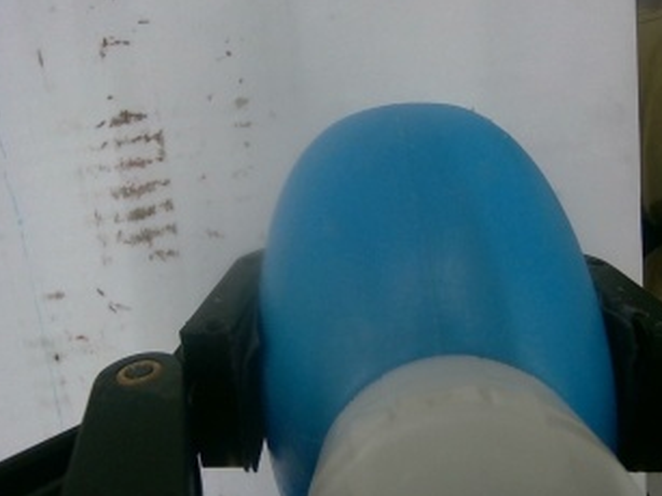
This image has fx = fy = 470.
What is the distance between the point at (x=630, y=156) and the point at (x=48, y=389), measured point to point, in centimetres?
31.0 centimetres.

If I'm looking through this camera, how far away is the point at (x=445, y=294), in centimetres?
7.5 centimetres.

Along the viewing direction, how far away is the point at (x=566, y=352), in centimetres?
7.4 centimetres.

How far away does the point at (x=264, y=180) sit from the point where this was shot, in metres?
0.226 metres.

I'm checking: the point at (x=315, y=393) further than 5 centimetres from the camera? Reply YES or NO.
YES.

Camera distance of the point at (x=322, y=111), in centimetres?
22.0 centimetres.

